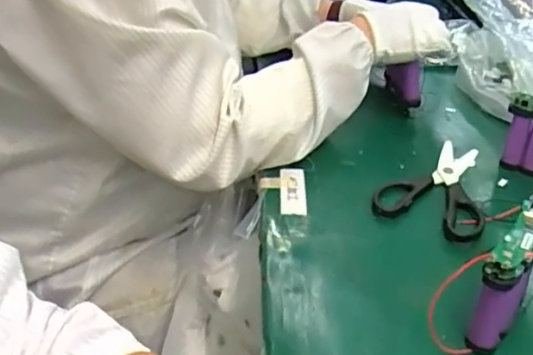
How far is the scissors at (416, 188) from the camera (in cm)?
62.3
